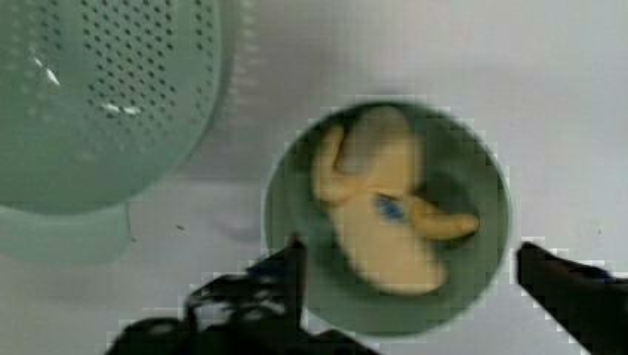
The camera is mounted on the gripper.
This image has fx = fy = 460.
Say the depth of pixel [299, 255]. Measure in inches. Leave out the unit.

5.6

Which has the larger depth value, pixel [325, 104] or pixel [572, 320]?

pixel [325, 104]

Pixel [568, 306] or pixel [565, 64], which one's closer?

pixel [568, 306]

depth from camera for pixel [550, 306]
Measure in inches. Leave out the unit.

5.7

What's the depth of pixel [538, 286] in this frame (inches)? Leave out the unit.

6.0

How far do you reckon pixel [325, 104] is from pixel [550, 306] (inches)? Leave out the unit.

7.1

